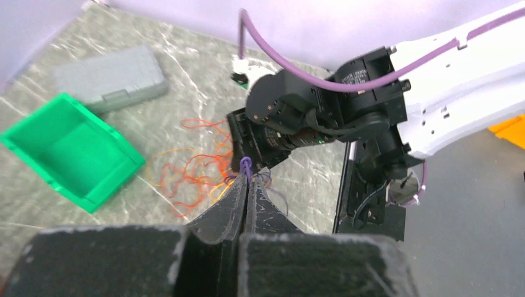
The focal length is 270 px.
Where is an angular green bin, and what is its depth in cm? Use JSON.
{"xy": [77, 151], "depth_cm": 49.4}
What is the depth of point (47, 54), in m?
0.590
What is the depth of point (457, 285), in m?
0.460
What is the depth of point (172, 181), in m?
0.492
